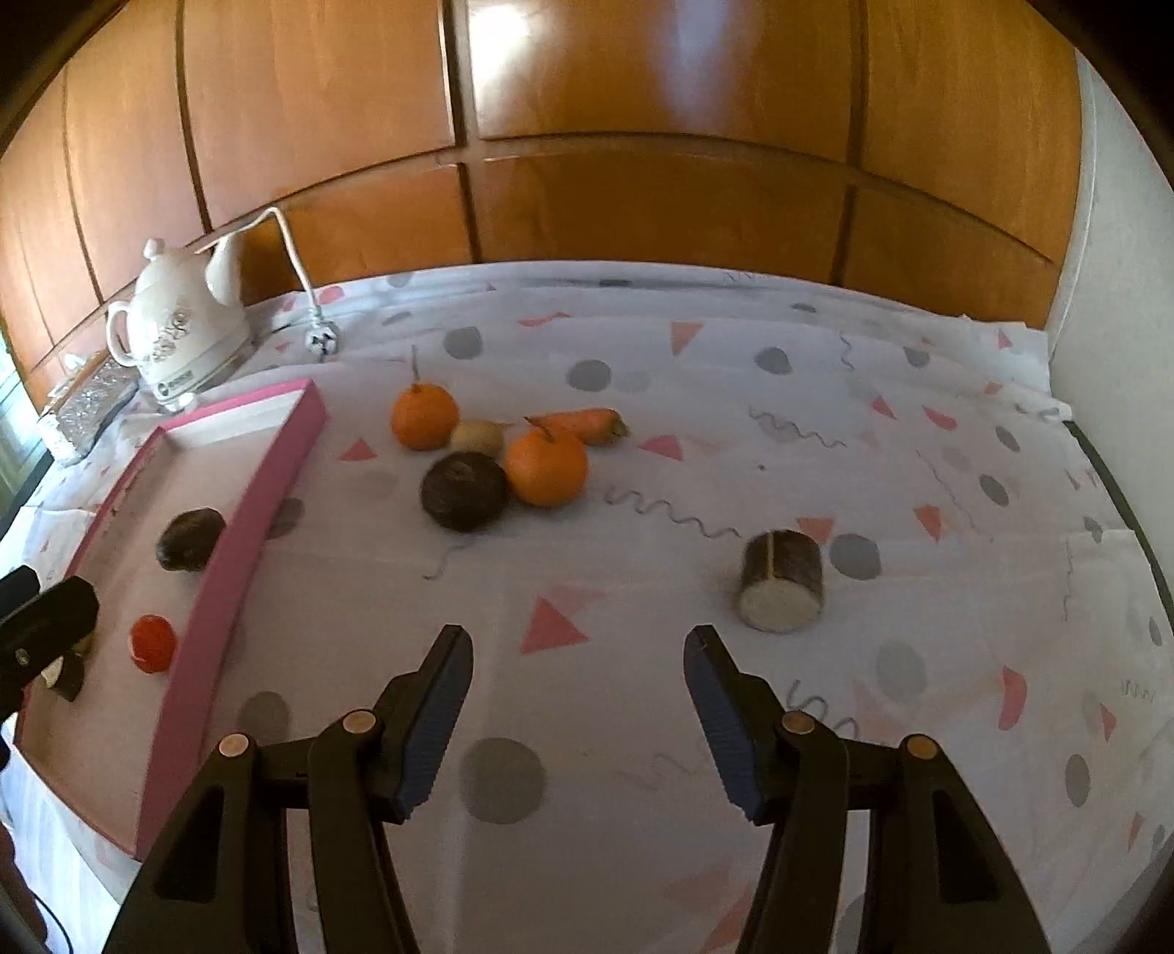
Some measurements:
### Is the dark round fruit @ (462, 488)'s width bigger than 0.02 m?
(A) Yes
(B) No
A

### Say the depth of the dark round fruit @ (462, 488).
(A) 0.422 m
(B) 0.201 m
B

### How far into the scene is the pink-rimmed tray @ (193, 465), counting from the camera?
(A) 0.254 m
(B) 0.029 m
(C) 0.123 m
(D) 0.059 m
A

